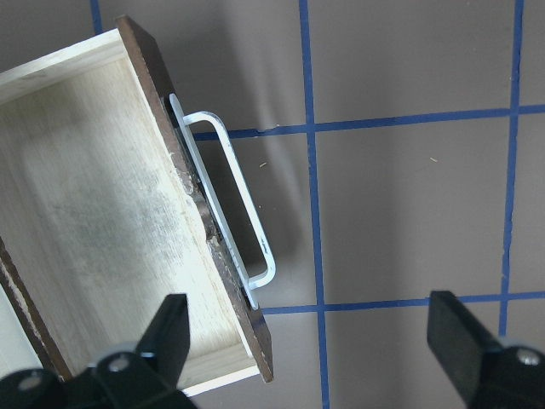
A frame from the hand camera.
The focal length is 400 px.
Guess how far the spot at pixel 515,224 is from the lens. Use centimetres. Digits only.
49.2
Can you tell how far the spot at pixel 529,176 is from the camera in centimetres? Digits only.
47.8
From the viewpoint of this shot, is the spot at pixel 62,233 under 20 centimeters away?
No
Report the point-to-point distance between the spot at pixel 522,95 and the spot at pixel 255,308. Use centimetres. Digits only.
38.5
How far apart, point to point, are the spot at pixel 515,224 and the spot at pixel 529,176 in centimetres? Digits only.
6.0
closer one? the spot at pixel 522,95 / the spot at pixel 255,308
spot at pixel 255,308
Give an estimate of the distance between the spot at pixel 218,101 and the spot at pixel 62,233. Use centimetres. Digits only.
22.2
